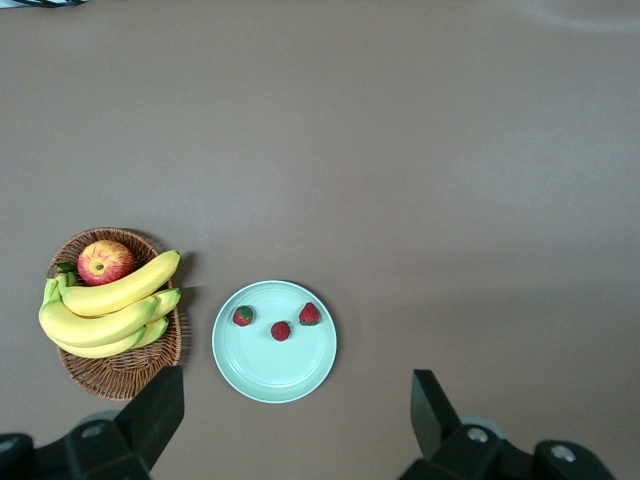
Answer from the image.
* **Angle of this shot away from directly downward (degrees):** 3
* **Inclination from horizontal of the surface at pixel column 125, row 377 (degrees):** 24
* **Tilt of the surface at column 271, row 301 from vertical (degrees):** 87
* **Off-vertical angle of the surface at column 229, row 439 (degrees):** 90
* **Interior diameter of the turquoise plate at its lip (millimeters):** 188
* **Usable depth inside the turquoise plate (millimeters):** 14
